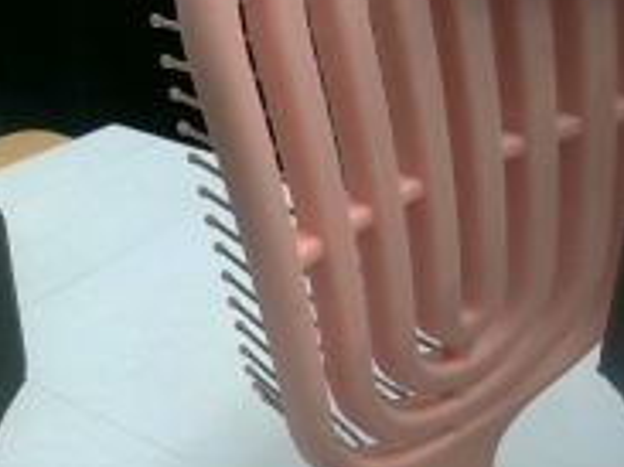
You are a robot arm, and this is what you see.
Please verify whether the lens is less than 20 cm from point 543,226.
Yep.
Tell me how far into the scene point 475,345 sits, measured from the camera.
Around 11.7 cm.
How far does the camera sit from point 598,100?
Around 11.1 cm.
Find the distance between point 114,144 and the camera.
Around 58.0 cm.
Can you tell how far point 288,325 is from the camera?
Around 9.7 cm.
